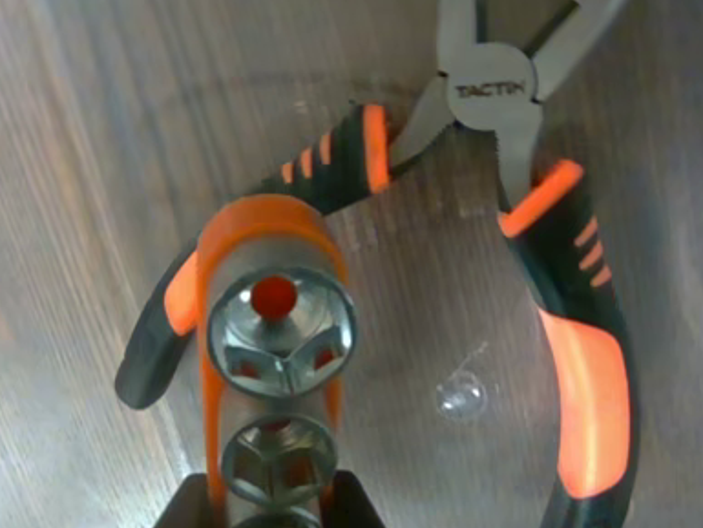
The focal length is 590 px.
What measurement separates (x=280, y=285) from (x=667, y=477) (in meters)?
0.126

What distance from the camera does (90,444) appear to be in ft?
0.534

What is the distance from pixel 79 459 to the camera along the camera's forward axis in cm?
16.4

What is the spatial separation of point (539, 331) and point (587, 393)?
0.025 m

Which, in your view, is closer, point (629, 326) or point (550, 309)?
point (550, 309)

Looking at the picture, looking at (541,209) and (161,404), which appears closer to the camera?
(541,209)

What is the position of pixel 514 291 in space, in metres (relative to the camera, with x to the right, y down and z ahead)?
(0.037, 0.007, 0.145)

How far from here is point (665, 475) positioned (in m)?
0.154

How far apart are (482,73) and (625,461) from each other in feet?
0.269

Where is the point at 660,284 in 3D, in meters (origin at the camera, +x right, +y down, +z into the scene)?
(0.067, 0.005, 0.143)

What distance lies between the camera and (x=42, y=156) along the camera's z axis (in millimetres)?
143

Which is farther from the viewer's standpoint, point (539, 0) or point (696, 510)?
point (696, 510)

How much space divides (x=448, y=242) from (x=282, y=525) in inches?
3.44

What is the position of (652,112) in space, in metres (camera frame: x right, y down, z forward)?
(0.061, -0.031, 0.135)

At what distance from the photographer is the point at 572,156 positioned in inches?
5.42

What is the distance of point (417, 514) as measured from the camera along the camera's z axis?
0.528 feet

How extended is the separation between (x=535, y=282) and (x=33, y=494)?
0.157 metres

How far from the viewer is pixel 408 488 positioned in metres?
0.159

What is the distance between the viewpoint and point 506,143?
12.2cm

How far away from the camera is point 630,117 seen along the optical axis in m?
0.136

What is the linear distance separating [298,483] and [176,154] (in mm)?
95
